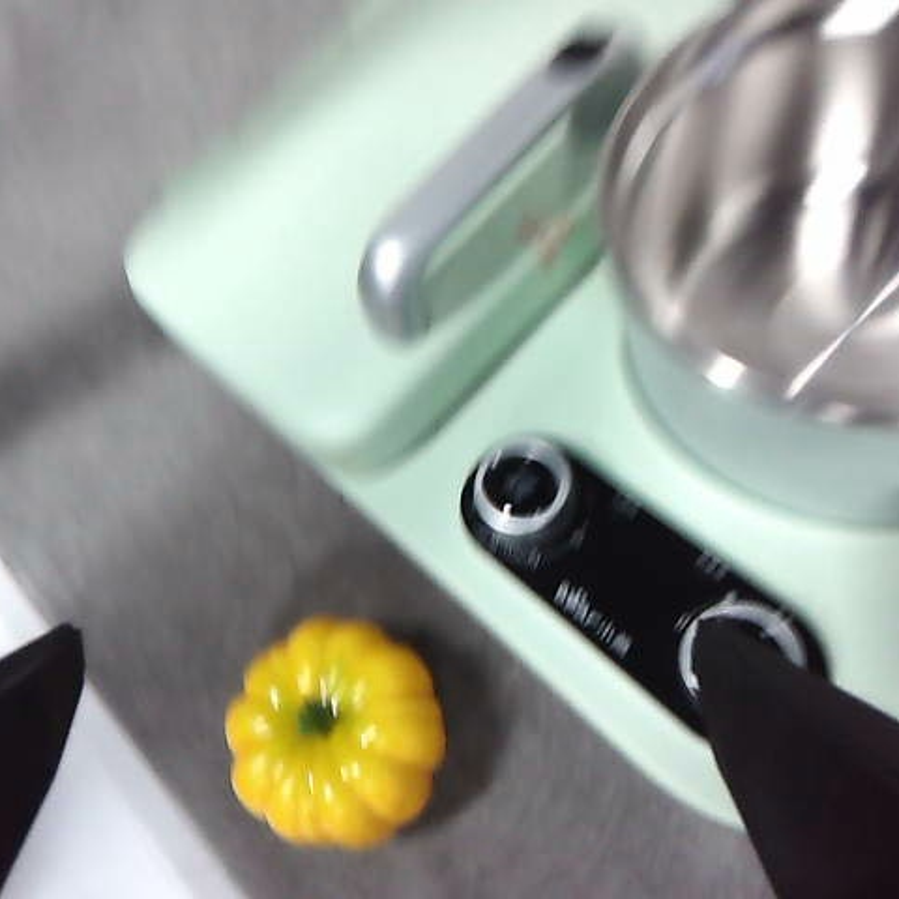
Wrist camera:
Would you mind estimating how wide the yellow pumpkin is in m? No need to be exact. 0.08 metres
Let me know the depth of the yellow pumpkin. Measure in m. No need to be exact. 0.29 metres
